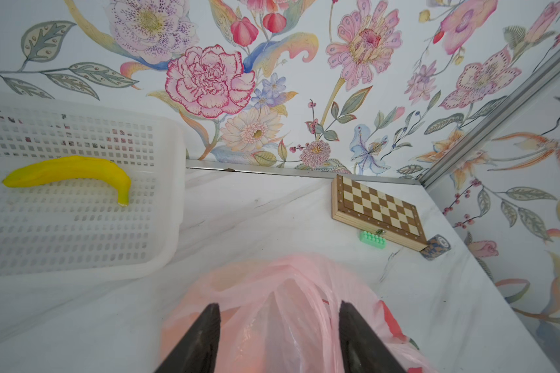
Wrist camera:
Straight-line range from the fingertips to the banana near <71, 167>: 16.8 in.
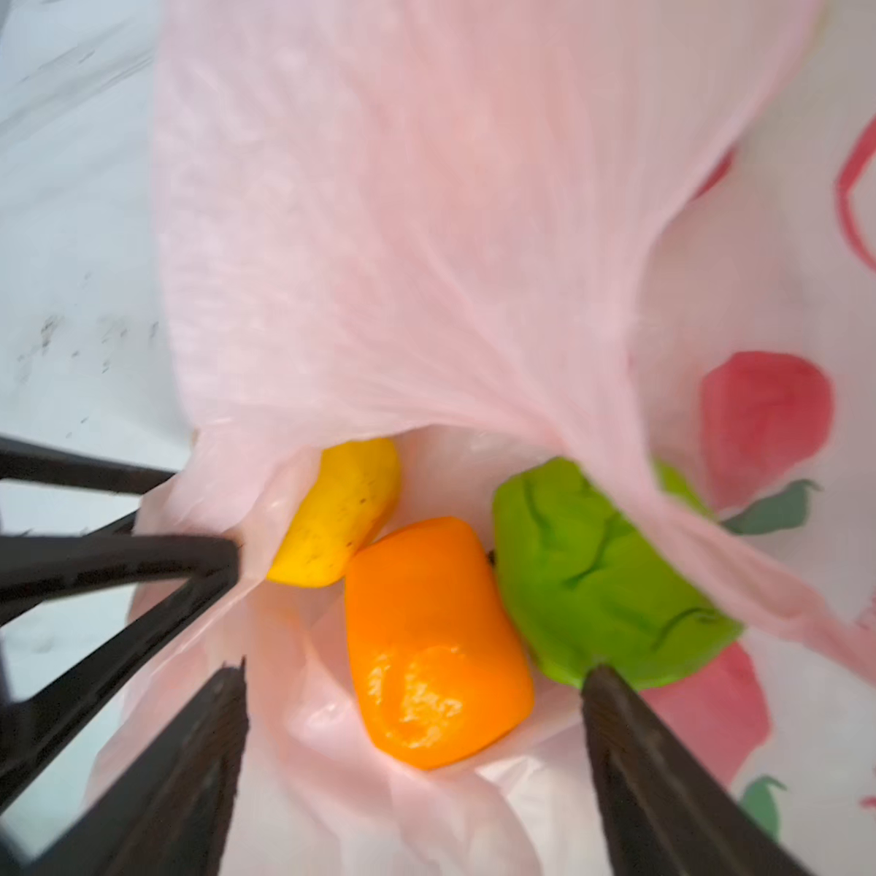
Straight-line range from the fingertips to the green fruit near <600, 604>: 2.2 in.
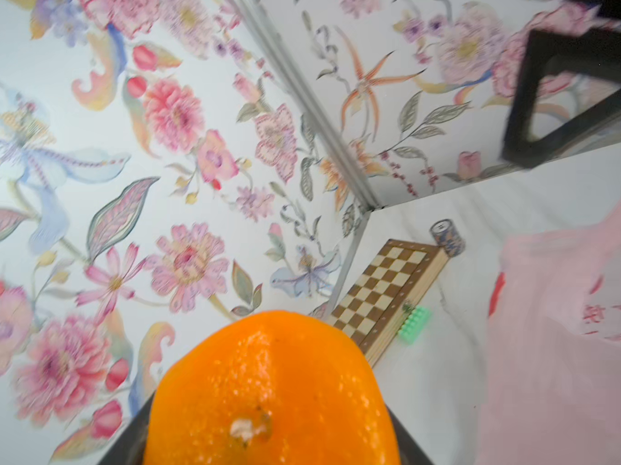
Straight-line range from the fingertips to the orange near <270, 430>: 1.4 in.
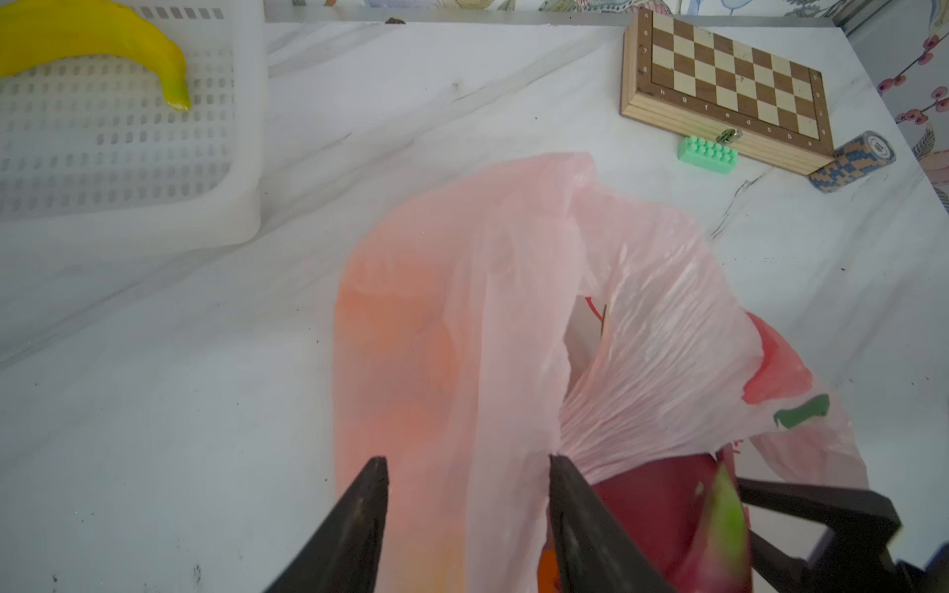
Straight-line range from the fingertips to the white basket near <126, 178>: 13.0 in.
